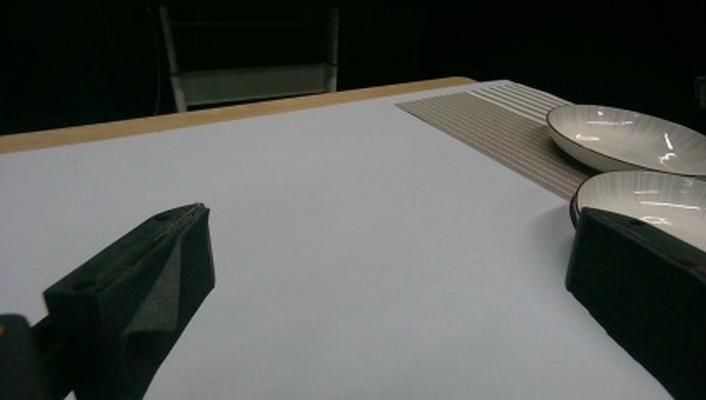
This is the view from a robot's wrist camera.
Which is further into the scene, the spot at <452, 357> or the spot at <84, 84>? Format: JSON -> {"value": "spot at <84, 84>"}
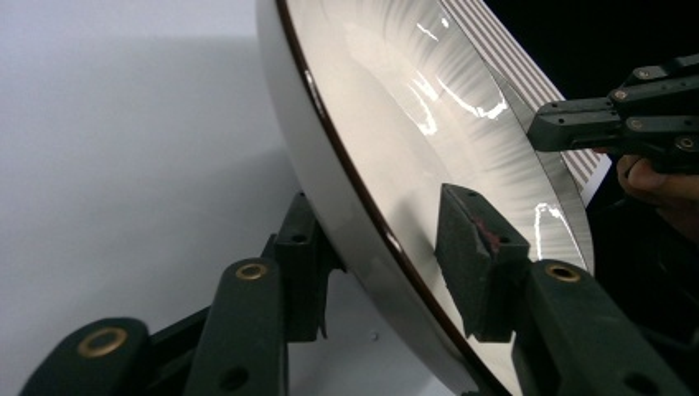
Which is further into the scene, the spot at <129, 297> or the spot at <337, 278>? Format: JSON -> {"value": "spot at <337, 278>"}
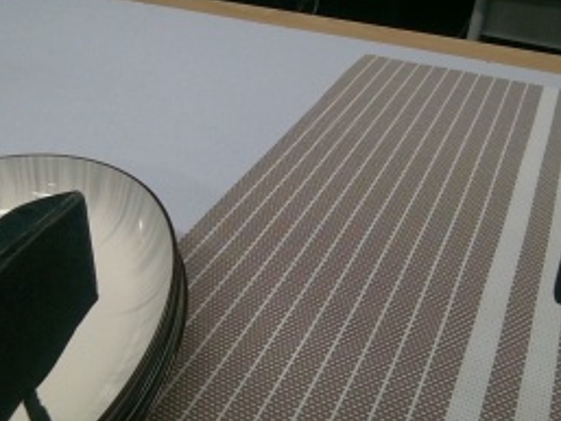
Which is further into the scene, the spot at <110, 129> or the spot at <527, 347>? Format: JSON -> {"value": "spot at <110, 129>"}
